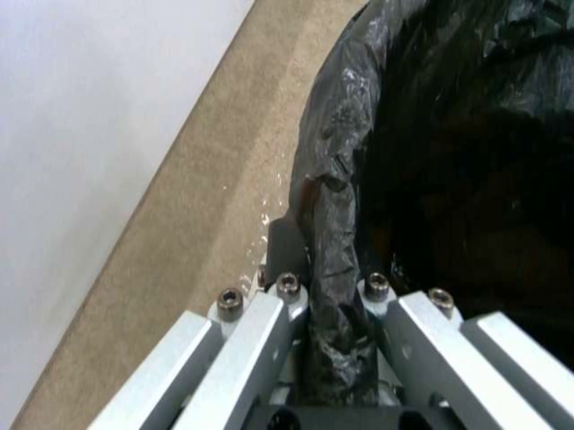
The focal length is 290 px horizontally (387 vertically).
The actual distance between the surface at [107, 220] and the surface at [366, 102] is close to 45.5 cm.
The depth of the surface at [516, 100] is 15.3 cm.
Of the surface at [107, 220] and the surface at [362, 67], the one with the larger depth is the surface at [107, 220].
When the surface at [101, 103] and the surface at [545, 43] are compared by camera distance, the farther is the surface at [101, 103].
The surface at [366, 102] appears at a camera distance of 11.1 cm.
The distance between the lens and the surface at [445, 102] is 16.3 cm.
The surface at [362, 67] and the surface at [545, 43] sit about 10.2 cm from each other.
